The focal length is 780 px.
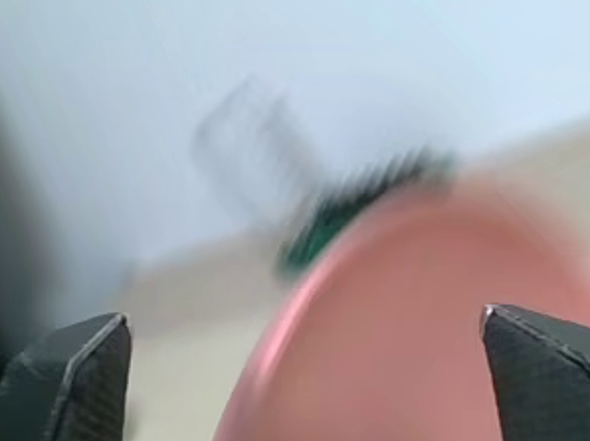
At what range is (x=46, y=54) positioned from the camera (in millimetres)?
871

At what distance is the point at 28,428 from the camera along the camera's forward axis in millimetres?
67

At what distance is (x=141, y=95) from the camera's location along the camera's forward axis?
850 millimetres

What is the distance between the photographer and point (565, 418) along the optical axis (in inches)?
3.12

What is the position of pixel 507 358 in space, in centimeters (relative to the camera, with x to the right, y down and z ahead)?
(2.6, 1.7, 9.7)

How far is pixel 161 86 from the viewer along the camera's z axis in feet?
2.744

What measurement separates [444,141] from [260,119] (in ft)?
0.616

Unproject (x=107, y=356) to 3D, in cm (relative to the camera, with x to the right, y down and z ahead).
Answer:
(-2.1, 1.5, 8.5)

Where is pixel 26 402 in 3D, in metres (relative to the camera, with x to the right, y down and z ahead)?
(-0.025, 0.017, 0.070)

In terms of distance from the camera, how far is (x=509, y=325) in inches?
3.78

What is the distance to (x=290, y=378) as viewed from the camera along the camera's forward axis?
4.80 inches

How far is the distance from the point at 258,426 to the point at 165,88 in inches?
29.53

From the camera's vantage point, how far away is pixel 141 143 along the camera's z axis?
0.880 meters

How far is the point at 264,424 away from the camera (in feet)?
0.386
